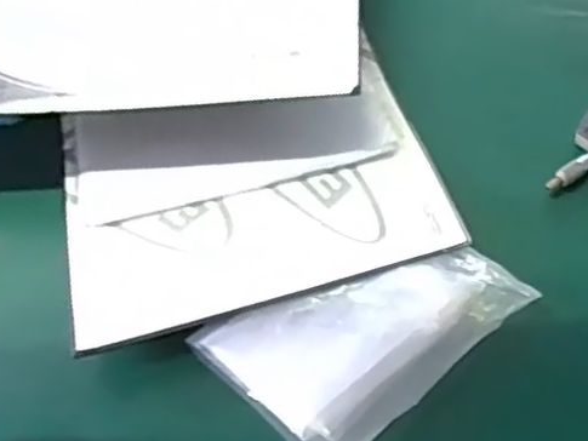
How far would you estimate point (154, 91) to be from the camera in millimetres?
820

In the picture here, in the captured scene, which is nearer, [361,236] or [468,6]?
[361,236]

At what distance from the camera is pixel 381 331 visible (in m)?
0.629

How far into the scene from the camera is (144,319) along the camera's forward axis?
2.258ft

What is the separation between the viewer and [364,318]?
64.5 cm

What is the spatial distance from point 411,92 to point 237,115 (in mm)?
189

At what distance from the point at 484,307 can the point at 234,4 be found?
1.356 ft

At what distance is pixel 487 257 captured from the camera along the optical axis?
693 millimetres

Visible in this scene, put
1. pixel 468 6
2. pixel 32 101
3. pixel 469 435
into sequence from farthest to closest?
pixel 468 6, pixel 32 101, pixel 469 435

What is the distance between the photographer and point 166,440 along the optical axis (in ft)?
2.138

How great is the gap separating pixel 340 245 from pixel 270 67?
0.204 m

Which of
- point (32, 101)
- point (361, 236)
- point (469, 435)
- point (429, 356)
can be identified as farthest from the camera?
point (32, 101)

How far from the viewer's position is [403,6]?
91.0cm

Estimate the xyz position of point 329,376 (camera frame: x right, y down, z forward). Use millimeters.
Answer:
(29, 126, 612)

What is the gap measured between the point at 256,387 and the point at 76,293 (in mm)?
190

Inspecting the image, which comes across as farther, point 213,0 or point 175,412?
point 213,0

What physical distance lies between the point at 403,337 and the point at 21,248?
1.403ft

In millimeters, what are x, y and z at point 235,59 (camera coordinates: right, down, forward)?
(-48, -156, 814)

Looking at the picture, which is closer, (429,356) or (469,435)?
(469,435)

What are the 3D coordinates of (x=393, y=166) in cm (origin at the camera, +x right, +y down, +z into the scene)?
(10.1, -5.4, 76.1)

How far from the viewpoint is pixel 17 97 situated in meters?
0.814

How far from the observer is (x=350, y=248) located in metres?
0.699

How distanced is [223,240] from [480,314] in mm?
249
